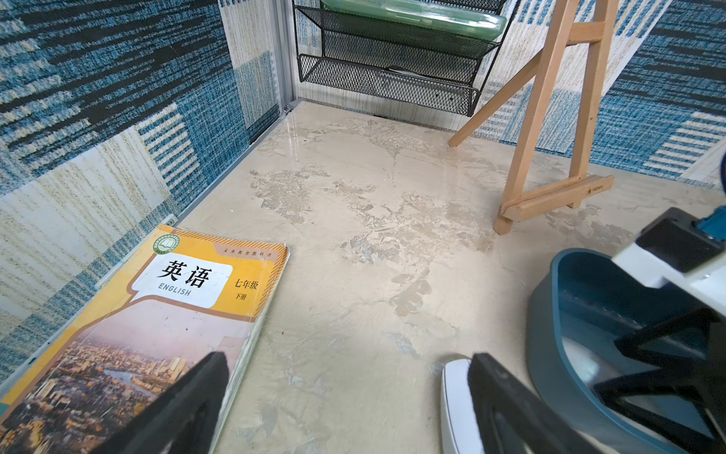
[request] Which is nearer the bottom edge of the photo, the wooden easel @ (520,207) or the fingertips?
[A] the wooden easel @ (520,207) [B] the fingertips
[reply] [B]
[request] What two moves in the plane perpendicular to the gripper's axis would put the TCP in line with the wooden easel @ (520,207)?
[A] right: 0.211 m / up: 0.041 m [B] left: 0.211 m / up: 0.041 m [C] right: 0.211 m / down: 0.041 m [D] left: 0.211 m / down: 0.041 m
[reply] [C]
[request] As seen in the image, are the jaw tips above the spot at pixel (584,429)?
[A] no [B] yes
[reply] [B]
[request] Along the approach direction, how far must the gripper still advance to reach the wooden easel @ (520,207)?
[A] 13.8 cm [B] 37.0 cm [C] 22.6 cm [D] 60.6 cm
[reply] [C]
